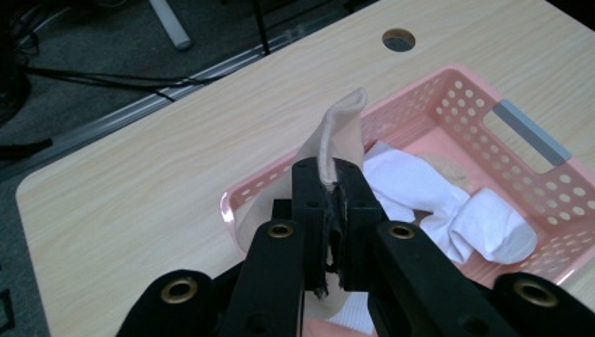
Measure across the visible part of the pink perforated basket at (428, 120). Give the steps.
True span ≈ 21.4 cm
Edge pixels: (418, 82), (569, 276)
Span in pixels = √((569 − 418)² + (276 − 82)²) = 246 px
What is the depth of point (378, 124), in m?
0.335
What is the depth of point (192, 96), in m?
0.424
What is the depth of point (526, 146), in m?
0.378
